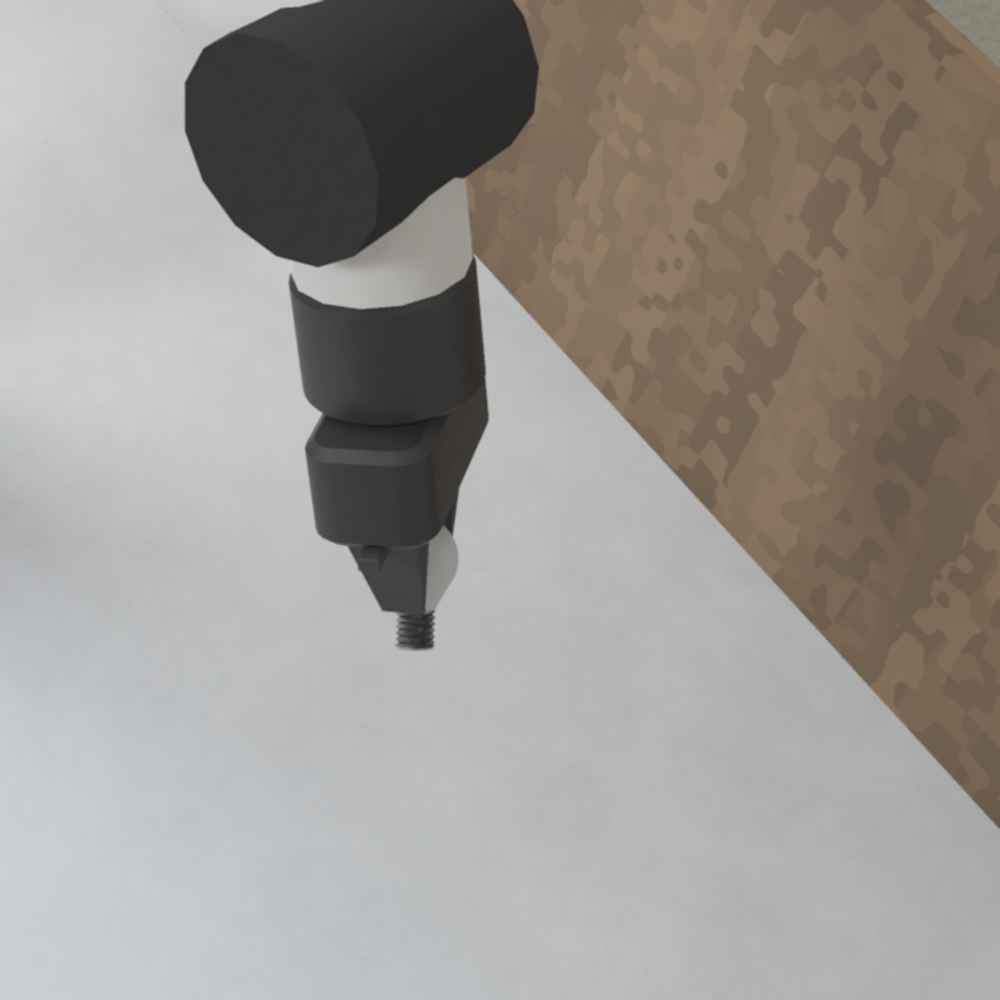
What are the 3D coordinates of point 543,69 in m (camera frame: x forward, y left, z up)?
(1.418, -0.024, 0.240)

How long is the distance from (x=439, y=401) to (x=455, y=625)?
36.9 cm

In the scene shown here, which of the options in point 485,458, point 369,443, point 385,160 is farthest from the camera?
point 485,458

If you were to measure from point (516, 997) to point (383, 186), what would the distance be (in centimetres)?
46.3

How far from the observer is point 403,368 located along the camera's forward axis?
972mm

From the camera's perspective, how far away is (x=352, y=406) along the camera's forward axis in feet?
3.23

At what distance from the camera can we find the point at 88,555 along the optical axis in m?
1.30

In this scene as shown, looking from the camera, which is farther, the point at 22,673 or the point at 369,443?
the point at 22,673

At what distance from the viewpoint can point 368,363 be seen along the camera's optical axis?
970 millimetres

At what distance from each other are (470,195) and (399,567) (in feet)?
1.74

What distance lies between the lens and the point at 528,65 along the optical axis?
95.3cm

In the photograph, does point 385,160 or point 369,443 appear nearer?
point 385,160

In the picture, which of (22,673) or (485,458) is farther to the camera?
(485,458)

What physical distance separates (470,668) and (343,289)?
404mm

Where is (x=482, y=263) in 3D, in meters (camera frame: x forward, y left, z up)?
(1.523, 0.010, 0.142)

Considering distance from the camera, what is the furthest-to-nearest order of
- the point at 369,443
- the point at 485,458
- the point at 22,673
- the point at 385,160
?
the point at 485,458, the point at 22,673, the point at 369,443, the point at 385,160

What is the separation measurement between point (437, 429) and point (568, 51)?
46.6 cm

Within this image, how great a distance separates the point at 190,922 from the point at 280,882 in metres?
0.05

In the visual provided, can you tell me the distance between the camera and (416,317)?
3.156 ft

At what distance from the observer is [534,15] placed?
1.41 meters

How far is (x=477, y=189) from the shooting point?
1.50 m

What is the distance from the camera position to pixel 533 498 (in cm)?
141.2

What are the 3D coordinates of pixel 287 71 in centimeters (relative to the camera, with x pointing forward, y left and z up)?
(89.5, 7.5, 15.1)
